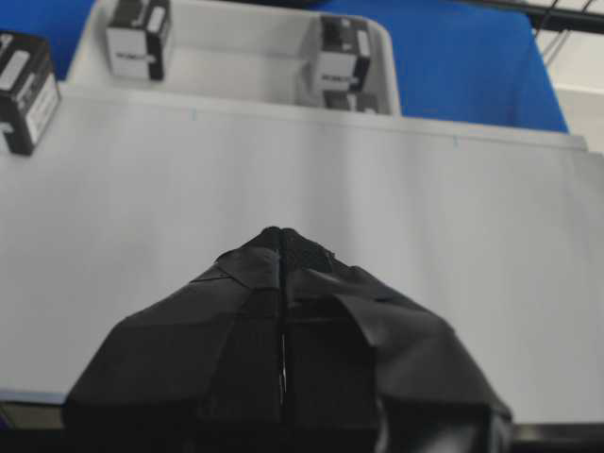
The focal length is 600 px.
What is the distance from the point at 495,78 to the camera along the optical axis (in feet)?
2.174

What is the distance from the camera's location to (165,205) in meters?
0.420

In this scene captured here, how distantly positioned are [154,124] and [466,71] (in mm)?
375

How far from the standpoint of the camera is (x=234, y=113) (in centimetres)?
47.2

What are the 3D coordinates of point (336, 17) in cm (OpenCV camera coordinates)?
(4.6, -21.2, 61.3)

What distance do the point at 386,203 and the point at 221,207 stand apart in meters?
0.122

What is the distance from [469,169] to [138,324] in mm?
420

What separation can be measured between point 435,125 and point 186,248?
0.230 m

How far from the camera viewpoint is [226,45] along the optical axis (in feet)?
2.084

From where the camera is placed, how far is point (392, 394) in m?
0.074

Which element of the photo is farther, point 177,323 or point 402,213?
point 402,213

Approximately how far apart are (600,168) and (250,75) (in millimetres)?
339

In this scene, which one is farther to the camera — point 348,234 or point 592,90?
point 592,90

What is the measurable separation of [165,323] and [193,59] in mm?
567

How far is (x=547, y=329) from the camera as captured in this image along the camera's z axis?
40.8 centimetres

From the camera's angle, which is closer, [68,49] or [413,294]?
[413,294]

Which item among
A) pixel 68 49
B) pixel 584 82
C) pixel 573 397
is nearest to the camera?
pixel 573 397

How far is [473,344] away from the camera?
1.300 feet

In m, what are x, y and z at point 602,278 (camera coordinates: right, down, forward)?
(0.227, 0.040, 0.436)

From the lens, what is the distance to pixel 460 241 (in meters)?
0.439

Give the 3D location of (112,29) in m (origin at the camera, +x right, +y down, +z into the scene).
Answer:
(-0.163, -0.178, 0.546)

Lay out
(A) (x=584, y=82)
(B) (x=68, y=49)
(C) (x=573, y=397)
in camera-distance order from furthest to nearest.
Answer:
(A) (x=584, y=82), (B) (x=68, y=49), (C) (x=573, y=397)

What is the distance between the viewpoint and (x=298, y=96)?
1.985 feet
